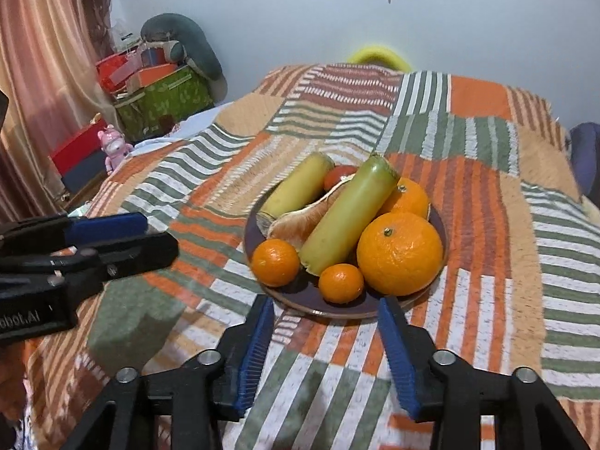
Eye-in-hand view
Sliding the peeled citrus segment at <294, 227> over to the dark oval plate at <302, 296> would move it in the image in this vertical direction: down.
Going from the dark oval plate at <302, 296> to the long pale green-yellow fruit at <338, 231> in camera left/right, up/down and forward/back terms: 28mm to the right, 52mm up and 2mm back.
